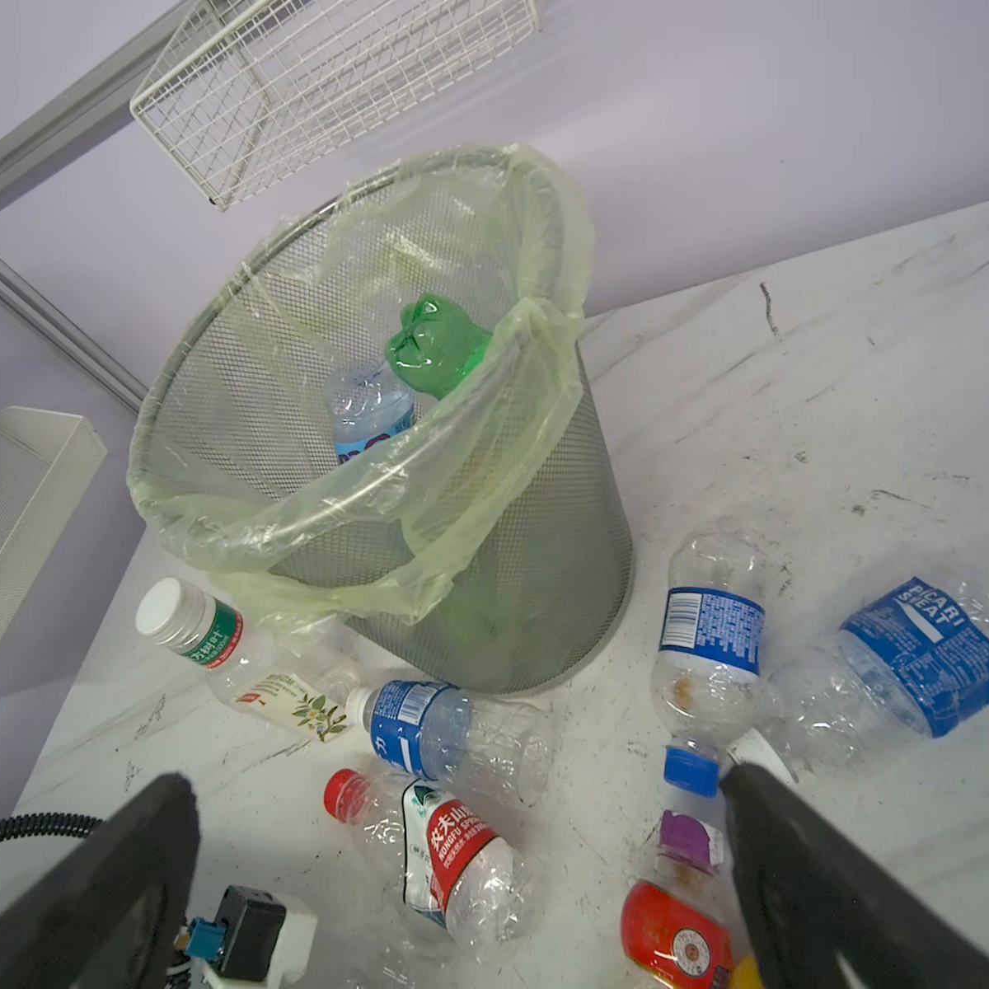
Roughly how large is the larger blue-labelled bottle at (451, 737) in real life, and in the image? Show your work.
Actual size ≈ 15.8 cm
Edge pixels: (351, 713), (551, 761)
Size in pixels = √((551 − 351)² + (761 − 713)²) = 206 px
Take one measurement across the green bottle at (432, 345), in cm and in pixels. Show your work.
Actual size ≈ 6.3 cm
Edge pixels: (401, 378), (465, 311)
Size in pixels = √((465 − 401)² + (378 − 311)²) = 93 px
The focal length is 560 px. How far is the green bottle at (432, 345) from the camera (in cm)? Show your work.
Depth = focal length × actual size / size in pixels = 560 × 6.3 / 93 = 37.9 cm
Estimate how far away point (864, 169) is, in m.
0.498
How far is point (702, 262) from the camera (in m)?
0.587
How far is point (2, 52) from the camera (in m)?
0.516
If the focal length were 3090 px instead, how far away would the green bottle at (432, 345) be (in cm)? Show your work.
Depth = focal length × actual size / size in pixels = 3090 × 6.3 / 93 = 209.3 cm
